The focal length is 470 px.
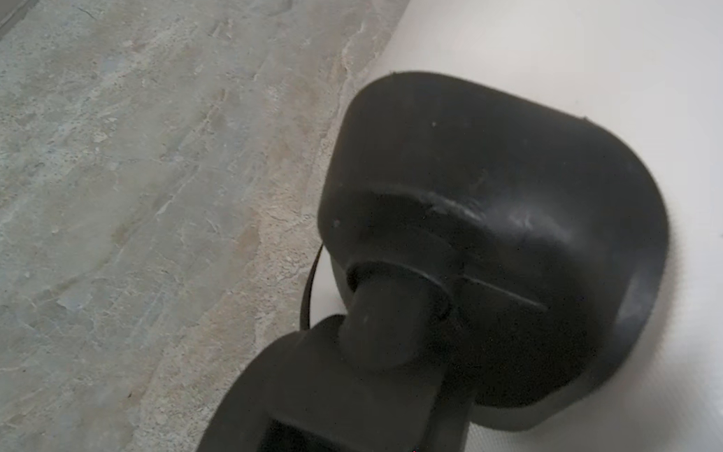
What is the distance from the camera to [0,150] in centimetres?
33.1

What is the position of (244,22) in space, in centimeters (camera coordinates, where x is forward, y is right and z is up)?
(41.2, -9.6, 16.0)

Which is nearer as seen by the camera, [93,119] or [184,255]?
[184,255]

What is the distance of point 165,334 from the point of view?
11.02 inches

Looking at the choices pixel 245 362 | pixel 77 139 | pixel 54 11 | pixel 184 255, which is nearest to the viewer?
pixel 245 362

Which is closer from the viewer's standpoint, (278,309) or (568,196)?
(568,196)

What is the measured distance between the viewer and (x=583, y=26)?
115 millimetres

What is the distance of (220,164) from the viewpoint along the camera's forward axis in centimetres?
33.9

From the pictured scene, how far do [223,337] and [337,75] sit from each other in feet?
0.704

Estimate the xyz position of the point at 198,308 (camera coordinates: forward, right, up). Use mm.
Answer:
(289, -92, -45)

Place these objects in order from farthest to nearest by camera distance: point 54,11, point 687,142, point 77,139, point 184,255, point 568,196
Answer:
point 54,11, point 77,139, point 184,255, point 687,142, point 568,196

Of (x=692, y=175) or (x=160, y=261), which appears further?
(x=160, y=261)

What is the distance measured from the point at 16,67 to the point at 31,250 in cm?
14.7

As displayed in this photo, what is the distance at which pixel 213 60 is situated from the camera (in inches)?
15.22

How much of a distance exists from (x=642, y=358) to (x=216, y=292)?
9.82 inches

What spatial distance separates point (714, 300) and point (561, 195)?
0.131 feet

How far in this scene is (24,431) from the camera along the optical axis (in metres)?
0.253

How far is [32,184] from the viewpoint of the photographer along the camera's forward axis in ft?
1.050

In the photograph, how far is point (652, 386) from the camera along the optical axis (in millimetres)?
88

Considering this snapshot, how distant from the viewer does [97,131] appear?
344 millimetres

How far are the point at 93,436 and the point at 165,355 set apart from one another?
0.151 feet

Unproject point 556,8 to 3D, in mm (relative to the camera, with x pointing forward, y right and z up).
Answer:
(118, 52, 53)

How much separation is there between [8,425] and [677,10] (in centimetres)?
32.5
